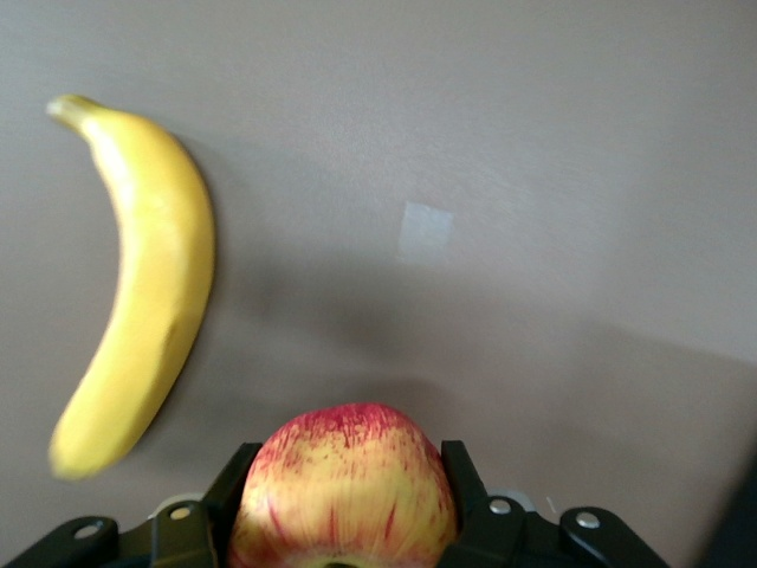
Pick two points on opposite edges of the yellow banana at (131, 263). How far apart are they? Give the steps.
Real size ≈ 16.7 cm
Opposite edges: (130, 113), (133, 447)
Apparent size = √((133 − 130)² + (447 − 113)²) = 334 px
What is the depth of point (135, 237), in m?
0.208
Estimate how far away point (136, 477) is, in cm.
26.0
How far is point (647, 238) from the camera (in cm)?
23.3
